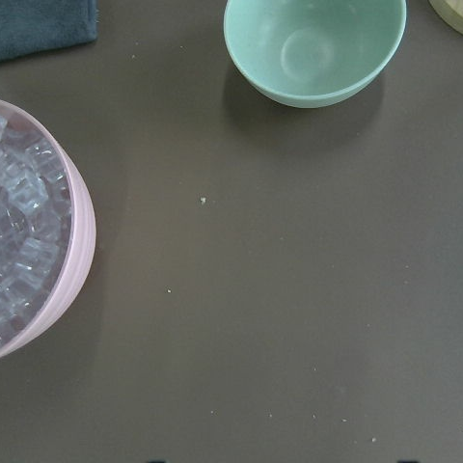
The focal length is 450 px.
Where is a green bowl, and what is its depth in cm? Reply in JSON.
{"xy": [309, 53], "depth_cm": 37.6}
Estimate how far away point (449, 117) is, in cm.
36.1
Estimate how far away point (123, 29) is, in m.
0.424
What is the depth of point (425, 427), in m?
0.325
